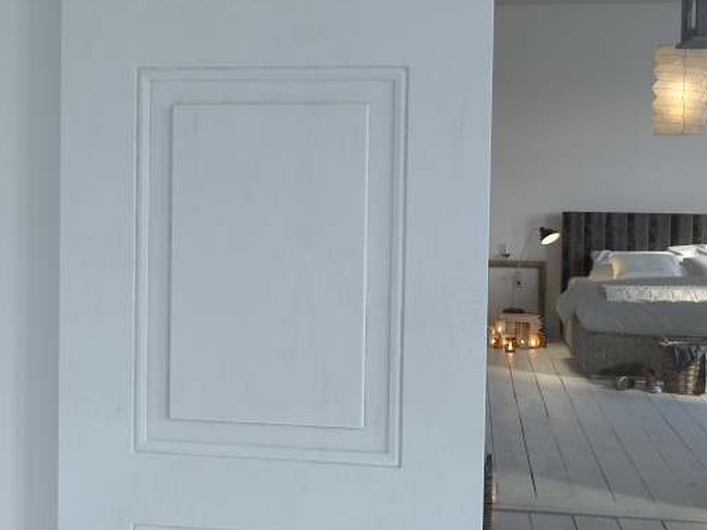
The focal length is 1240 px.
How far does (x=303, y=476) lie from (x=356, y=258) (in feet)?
1.13

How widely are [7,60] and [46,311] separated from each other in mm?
419

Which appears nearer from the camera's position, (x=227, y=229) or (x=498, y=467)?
(x=227, y=229)

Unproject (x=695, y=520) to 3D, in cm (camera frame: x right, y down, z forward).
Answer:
(131, 99, 496)

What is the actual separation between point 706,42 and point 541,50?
6.93 m

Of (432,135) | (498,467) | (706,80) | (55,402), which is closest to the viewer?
(432,135)

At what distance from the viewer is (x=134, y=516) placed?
1942 mm

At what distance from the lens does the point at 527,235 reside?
10484 mm

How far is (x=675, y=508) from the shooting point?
5.10m

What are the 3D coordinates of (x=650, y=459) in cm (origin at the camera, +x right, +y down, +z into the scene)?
(139, 92, 603)

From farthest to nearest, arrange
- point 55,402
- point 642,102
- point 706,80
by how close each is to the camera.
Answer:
point 642,102, point 706,80, point 55,402

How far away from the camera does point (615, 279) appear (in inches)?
365

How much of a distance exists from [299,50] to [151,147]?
275 mm

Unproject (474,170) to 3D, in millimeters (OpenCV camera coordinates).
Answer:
(178, -140, 1856)

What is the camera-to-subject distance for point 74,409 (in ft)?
6.36

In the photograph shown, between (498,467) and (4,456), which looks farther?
(498,467)

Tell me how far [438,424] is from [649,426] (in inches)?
204

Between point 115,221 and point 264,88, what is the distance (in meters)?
0.31

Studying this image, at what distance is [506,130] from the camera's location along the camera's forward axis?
34.2ft

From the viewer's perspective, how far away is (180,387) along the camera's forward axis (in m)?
1.92

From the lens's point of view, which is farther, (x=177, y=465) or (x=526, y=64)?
(x=526, y=64)

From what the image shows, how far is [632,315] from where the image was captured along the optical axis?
8269mm

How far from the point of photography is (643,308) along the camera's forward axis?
828 centimetres
